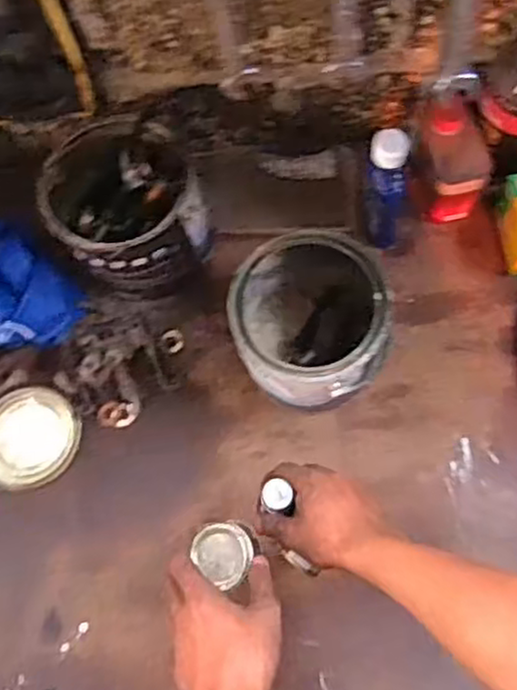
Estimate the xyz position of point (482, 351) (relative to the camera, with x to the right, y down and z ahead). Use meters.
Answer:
(0.259, 0.006, 0.811)

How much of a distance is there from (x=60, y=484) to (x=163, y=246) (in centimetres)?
27.3

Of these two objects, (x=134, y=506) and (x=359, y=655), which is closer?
(x=359, y=655)

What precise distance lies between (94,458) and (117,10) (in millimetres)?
460

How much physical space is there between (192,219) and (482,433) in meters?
0.392

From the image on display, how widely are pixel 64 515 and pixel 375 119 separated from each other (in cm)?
55.2

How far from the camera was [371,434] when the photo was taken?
787mm

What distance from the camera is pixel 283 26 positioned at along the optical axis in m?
0.704

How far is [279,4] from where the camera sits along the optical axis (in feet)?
2.224

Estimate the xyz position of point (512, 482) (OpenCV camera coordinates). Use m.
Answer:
(0.272, 0.144, 0.765)

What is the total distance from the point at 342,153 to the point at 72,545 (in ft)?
1.698

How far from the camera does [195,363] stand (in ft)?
2.760

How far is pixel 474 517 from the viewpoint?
2.481 ft

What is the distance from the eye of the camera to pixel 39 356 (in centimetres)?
85.8

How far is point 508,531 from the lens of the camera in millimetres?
748

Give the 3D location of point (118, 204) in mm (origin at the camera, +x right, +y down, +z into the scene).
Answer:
(-155, -164, 832)

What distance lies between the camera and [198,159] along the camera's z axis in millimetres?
886

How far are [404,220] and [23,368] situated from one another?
46.4 cm

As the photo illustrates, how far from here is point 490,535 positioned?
2.457 ft

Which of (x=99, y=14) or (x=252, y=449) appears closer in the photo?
(x=99, y=14)
